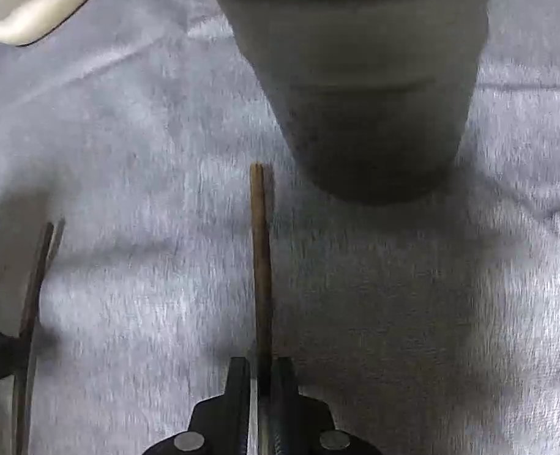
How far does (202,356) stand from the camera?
0.14 meters

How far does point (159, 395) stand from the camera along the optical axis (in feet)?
0.45

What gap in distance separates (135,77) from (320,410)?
0.709ft

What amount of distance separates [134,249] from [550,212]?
7.13 inches

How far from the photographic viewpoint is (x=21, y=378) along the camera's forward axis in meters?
0.16

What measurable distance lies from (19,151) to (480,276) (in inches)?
11.76

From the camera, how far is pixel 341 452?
0.07 meters

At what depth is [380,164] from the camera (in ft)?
0.38

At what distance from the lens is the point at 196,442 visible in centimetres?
7.3

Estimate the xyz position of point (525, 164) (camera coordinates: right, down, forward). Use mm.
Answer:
(102, -29, 131)

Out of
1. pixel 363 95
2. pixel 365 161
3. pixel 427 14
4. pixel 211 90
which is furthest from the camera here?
pixel 211 90

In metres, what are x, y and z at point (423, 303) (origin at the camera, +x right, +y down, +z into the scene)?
(0.051, 0.026, 0.125)

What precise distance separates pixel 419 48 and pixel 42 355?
0.678 ft

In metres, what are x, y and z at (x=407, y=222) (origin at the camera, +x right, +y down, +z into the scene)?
(0.048, -0.002, 0.136)

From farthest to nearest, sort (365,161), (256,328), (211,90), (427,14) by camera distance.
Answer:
(211,90) → (256,328) → (365,161) → (427,14)

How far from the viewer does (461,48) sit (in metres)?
0.07

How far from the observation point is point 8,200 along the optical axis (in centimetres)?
21.3

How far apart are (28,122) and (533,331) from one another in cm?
34.1

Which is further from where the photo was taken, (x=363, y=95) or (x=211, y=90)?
(x=211, y=90)

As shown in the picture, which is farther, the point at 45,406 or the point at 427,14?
the point at 45,406

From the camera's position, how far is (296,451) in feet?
0.24

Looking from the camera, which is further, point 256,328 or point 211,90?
point 211,90

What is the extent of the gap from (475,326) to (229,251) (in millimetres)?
99
